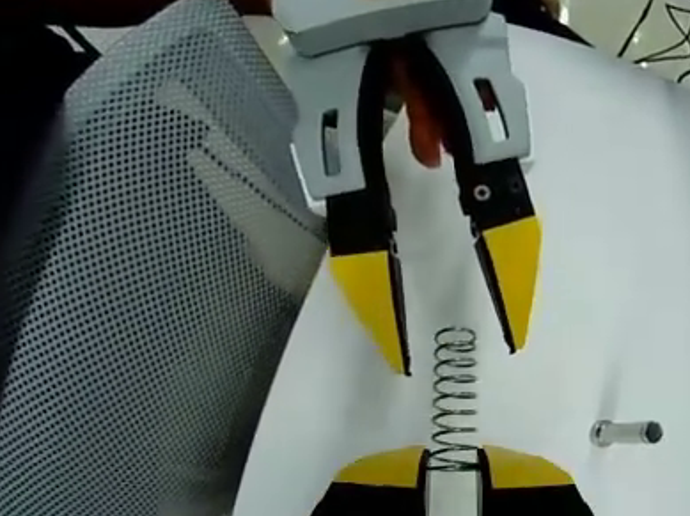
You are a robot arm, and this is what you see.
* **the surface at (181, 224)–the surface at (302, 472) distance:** 15.2 cm
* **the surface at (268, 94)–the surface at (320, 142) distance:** 10.3 cm
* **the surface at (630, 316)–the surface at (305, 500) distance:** 23.2 cm
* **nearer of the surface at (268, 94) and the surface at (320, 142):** the surface at (320, 142)
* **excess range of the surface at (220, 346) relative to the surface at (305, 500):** 4.6 cm
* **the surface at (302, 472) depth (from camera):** 18.9 cm
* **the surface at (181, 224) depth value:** 19.6 cm
